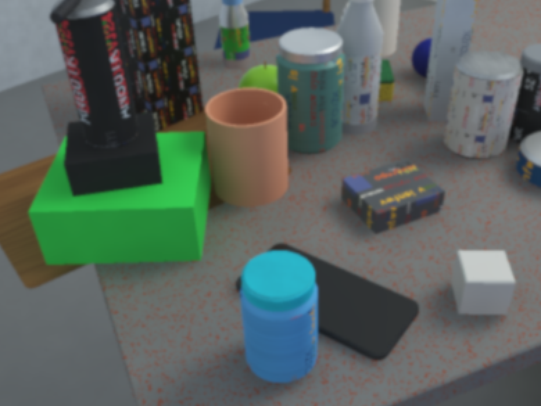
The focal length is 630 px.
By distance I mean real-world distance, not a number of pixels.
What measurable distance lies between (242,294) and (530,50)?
0.49 meters

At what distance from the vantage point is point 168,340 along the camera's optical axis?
55.1cm

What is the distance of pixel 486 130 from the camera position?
0.73 meters

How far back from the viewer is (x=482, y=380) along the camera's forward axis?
0.53 meters

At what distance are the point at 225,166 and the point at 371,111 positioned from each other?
0.23 meters

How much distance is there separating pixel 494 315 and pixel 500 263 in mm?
47

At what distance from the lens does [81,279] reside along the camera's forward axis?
1998 millimetres

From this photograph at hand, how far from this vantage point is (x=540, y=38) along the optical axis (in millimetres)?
1039

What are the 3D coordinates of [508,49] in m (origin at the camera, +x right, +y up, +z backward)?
(0.379, 0.245, -1.009)

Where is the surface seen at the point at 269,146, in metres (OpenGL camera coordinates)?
(-0.001, 0.060, -0.663)

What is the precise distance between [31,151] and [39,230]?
7.160 ft

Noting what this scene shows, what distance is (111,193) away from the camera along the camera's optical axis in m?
0.61

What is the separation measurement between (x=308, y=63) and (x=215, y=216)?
20.1cm

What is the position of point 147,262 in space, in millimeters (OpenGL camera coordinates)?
(-124, -61, -634)

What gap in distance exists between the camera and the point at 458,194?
706mm

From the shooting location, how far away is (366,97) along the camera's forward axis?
0.79m

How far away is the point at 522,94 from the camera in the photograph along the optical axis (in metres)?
0.75
